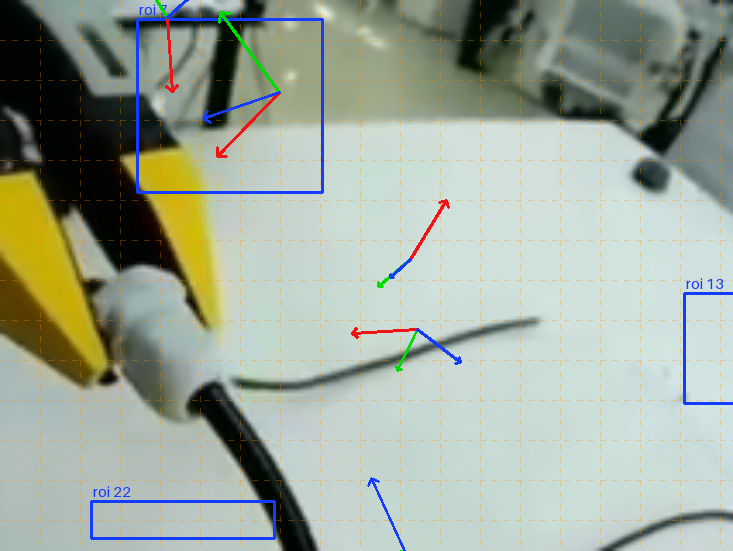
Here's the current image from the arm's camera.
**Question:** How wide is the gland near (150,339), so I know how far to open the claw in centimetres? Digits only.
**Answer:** 1.9

